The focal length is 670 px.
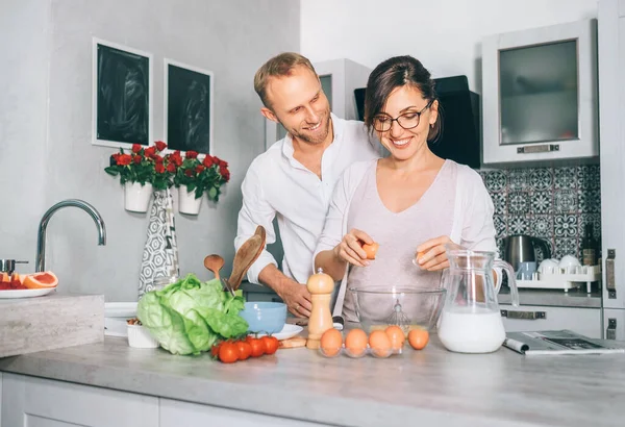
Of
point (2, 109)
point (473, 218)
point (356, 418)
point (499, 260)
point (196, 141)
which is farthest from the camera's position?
point (196, 141)

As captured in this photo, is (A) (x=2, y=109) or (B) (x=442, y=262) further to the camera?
(A) (x=2, y=109)

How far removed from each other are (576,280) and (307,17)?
6.99ft

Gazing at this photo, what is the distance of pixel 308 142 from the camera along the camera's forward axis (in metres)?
2.25

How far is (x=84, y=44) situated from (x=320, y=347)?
178 cm

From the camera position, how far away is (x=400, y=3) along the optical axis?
3.56 metres

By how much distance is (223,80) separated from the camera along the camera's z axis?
10.8 ft

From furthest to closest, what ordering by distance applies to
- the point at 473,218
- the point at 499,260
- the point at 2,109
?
1. the point at 2,109
2. the point at 473,218
3. the point at 499,260

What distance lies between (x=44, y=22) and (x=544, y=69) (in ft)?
6.81

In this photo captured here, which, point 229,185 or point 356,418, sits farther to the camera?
point 229,185

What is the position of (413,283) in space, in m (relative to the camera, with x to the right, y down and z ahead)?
(0.26, 0.18, 1.73)

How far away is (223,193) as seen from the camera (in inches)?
129

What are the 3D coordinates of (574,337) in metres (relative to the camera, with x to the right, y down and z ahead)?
(0.56, 0.26, 1.42)

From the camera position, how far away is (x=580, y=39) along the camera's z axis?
2.83 metres

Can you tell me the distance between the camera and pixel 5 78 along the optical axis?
2.52 metres

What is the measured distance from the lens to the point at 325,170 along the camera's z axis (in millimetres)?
2275

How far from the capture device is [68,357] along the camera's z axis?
4.33 feet

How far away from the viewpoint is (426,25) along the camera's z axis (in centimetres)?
348

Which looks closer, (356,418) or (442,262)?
(356,418)

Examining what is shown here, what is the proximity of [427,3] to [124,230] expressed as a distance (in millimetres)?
1951

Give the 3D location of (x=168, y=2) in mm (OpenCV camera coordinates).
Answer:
(-645, -942, 2980)

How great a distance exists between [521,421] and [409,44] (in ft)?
9.68

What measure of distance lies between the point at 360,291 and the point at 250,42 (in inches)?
93.9
